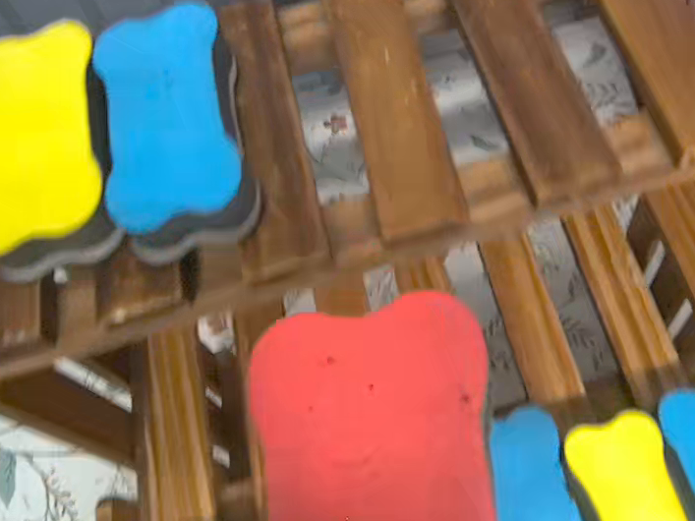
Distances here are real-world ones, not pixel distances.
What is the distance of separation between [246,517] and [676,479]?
0.170 meters

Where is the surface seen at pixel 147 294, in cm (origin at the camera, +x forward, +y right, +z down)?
(18.4, -5.3, 0.9)

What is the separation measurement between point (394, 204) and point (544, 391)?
0.126 metres

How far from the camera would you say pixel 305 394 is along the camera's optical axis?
0.096 meters

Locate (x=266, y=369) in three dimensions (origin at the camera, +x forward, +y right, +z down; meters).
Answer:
(0.098, -0.011, 0.015)

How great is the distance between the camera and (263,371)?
9.8 centimetres

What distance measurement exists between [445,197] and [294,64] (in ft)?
0.268

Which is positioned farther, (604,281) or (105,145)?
(604,281)

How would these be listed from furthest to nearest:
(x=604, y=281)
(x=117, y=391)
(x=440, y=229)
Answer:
(x=117, y=391) → (x=604, y=281) → (x=440, y=229)

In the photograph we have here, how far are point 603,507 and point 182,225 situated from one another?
0.555 ft

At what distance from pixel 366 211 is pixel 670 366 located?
0.158 m

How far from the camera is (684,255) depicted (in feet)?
0.925

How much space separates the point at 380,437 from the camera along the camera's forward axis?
0.092 metres

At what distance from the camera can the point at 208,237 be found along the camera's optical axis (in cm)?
18.1

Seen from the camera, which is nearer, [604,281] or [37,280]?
[37,280]

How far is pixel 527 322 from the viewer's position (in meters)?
0.282

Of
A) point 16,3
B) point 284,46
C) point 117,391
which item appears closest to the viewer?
point 284,46

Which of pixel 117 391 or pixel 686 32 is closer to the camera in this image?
pixel 686 32

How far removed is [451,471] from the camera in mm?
90

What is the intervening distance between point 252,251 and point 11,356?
0.072 metres

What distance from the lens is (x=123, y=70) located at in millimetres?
196

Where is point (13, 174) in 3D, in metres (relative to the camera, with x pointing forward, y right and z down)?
(0.184, -0.088, -0.021)

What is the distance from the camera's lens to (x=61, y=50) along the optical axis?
20.3cm
